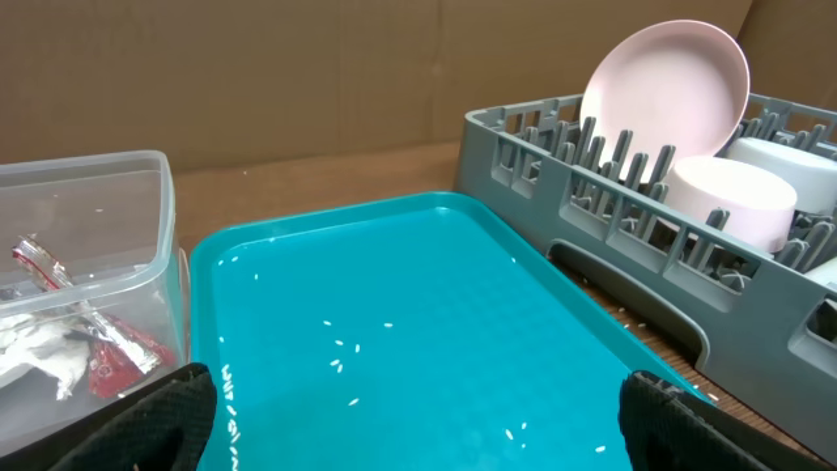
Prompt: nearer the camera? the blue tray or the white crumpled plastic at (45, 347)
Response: white crumpled plastic

